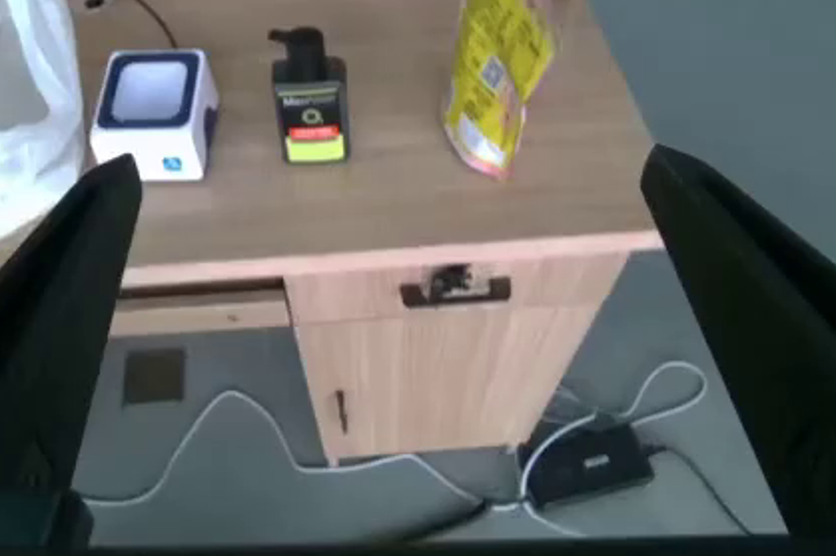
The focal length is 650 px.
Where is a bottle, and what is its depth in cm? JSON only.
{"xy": [310, 76], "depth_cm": 51.0}
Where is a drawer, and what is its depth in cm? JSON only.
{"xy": [559, 279], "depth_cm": 59.8}
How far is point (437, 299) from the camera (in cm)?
59.9
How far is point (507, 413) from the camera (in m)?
0.916
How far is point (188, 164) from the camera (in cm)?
57.0
